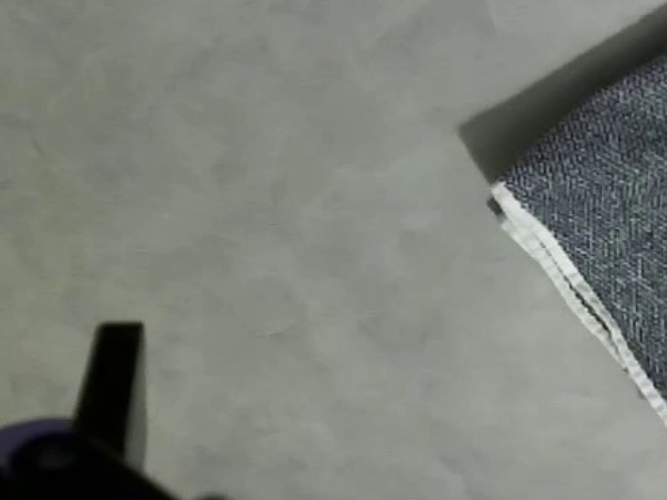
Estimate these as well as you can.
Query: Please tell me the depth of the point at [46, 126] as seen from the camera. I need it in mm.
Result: approximately 653 mm
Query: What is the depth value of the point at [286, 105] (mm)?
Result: approximately 623 mm
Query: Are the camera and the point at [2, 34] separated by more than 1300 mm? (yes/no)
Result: no
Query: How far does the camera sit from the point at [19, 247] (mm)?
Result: approximately 695 mm
